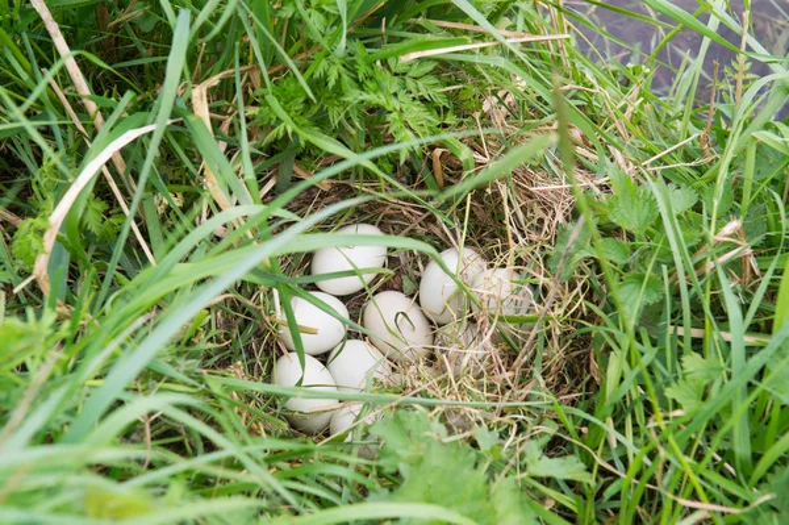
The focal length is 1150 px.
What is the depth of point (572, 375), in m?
0.852
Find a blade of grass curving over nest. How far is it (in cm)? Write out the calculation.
Pixel: (190, 309)
Endpoints: (63, 441), (353, 201)
Size in the image = sqrt((353 - 63)^2 + (441 - 201)^2) = 376 px
Real size: about 19.9 cm
Depth = focal length * real size / size in the image = 1150 * 19.9 / 376 = 60.9 cm
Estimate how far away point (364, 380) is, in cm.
86.1
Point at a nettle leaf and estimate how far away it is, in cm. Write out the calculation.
Pixel: (554, 466)
Endpoints: (526, 457), (591, 476)
Size in the image = sqrt((591 - 526)^2 + (476 - 457)^2) = 68 px
Real size: about 4.2 cm
Depth = focal length * real size / size in the image = 1150 * 4.2 / 68 = 71.0 cm
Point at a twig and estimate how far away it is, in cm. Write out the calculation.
Pixel: (103, 170)
Endpoints: (45, 70), (155, 265)
Size in the image = sqrt((155 - 45)^2 + (265 - 70)^2) = 224 px
Real size: about 15.4 cm
Depth = focal length * real size / size in the image = 1150 * 15.4 / 224 = 79.1 cm
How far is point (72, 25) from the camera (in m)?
0.844
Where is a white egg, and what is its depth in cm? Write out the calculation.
Pixel: (310, 380)
Endpoints: (292, 353), (321, 430)
Size in the image = sqrt((321 - 292)^2 + (430 - 353)^2) = 82 px
Real size: about 6.1 cm
Depth = focal length * real size / size in the image = 1150 * 6.1 / 82 = 85.5 cm
